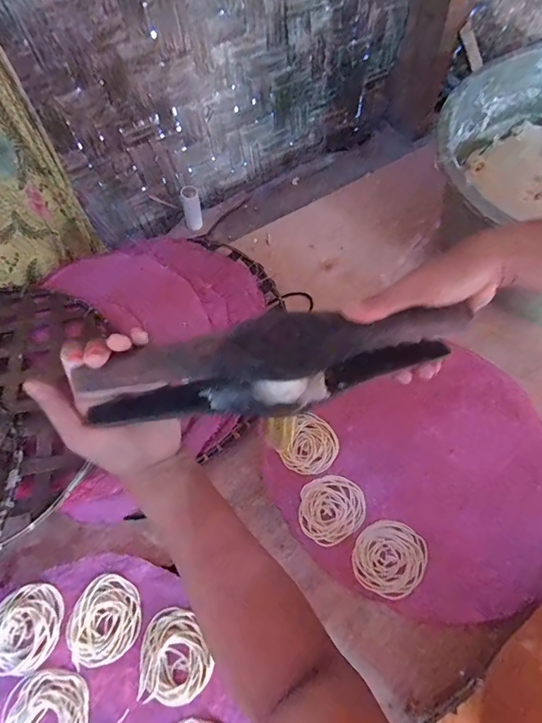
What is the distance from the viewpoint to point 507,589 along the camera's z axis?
39.7 centimetres

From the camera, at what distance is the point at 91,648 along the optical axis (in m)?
0.39

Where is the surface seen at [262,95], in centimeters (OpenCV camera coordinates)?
(-1.6, -49.4, 73.5)

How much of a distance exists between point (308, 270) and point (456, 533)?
1.383 ft

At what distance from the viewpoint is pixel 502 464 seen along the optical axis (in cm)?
46.3

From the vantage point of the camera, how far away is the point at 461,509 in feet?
1.47

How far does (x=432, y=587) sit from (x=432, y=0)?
3.187ft

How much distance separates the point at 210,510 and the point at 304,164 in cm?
78.9

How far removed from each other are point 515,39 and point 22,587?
137.2 centimetres

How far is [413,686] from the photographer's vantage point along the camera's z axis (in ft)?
1.23

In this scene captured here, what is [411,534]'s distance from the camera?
0.43 m

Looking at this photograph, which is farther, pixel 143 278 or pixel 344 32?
pixel 344 32

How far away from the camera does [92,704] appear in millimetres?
374

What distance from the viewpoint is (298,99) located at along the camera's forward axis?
77.7cm

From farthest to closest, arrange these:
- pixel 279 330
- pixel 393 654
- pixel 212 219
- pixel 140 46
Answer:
1. pixel 212 219
2. pixel 140 46
3. pixel 393 654
4. pixel 279 330

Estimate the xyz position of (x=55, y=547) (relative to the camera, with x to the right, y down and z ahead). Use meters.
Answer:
(-0.252, 0.218, 0.463)

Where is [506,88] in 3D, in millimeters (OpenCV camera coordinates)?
(346, -401, 581)

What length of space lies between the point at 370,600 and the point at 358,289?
414 millimetres

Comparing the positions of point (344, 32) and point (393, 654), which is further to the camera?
point (344, 32)

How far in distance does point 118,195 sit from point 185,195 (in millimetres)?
125

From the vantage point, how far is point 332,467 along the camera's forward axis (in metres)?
0.47

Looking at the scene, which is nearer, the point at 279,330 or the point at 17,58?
the point at 279,330

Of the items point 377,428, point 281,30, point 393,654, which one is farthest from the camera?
point 281,30
